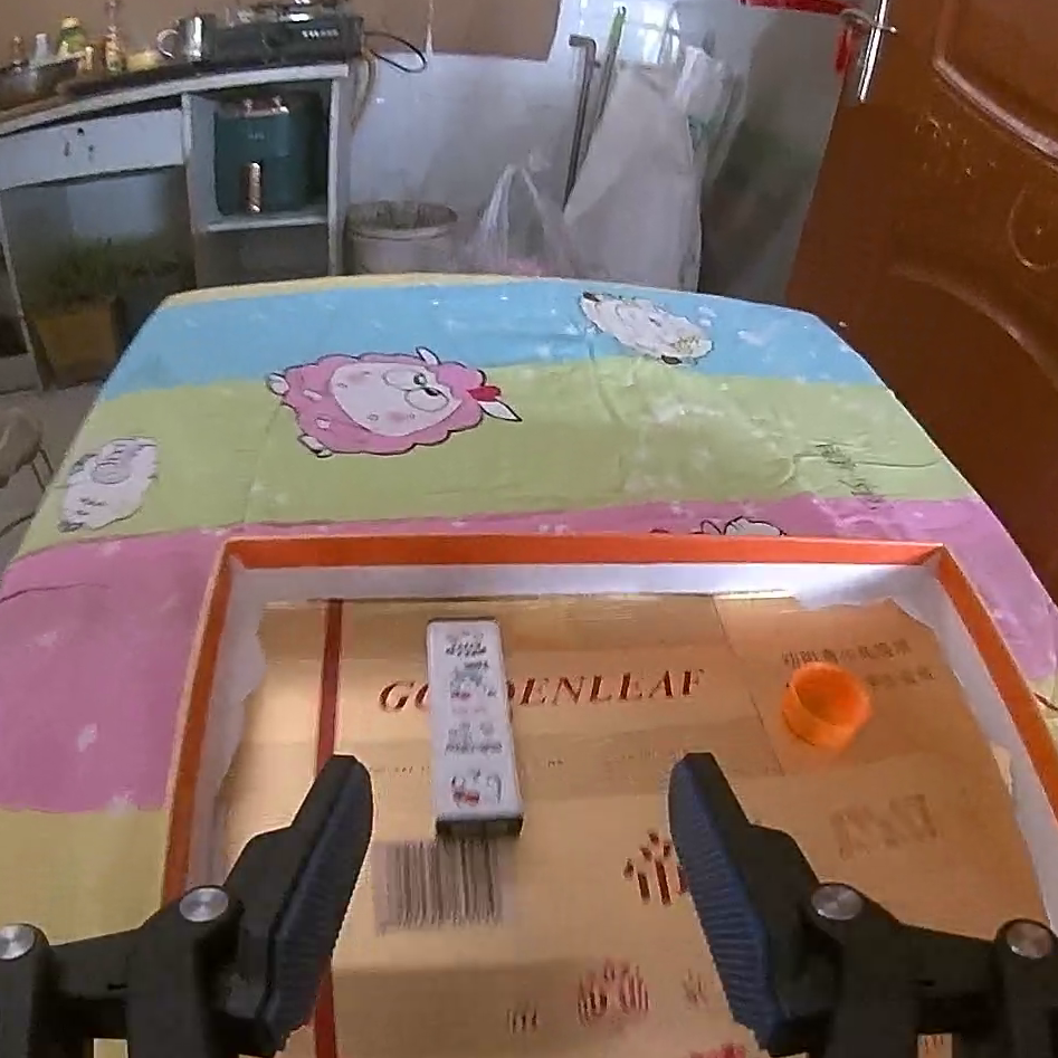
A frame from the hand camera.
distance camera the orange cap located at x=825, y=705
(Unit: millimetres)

~230 millimetres

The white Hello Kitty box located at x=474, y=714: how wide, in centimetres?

~2.5 centimetres

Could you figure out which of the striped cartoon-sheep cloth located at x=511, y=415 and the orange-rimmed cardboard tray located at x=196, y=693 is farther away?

the striped cartoon-sheep cloth

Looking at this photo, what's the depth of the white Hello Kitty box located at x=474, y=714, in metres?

~0.209 metres

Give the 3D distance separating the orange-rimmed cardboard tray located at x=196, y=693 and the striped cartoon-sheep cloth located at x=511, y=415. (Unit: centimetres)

~22.5 centimetres

